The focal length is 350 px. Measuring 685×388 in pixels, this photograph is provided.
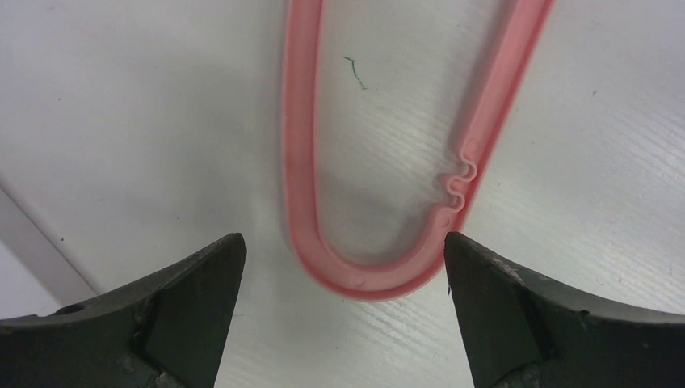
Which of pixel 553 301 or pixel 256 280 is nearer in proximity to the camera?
pixel 553 301

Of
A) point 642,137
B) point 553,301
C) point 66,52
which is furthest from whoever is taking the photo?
point 642,137

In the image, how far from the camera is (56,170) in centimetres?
14.6

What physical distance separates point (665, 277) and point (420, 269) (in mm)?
126

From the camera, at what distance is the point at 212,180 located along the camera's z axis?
15.1cm

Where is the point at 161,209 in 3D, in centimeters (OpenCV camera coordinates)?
(-8.1, 0.6, 15.1)

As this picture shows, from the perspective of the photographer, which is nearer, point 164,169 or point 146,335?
point 146,335

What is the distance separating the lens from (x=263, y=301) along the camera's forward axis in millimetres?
161

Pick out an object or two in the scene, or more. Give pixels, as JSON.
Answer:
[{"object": "pink hanger", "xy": [300, 145]}]

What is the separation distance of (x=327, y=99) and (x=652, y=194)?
0.161m

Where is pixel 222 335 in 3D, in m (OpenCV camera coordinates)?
(-0.044, 0.049, 0.122)

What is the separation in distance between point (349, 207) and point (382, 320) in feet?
0.188

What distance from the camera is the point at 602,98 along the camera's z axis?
15.7 centimetres

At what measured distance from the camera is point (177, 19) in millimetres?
140

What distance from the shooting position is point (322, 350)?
0.166 metres

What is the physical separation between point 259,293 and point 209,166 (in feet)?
0.200

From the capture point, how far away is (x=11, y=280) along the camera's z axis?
13.3 centimetres

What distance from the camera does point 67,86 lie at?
0.141 metres
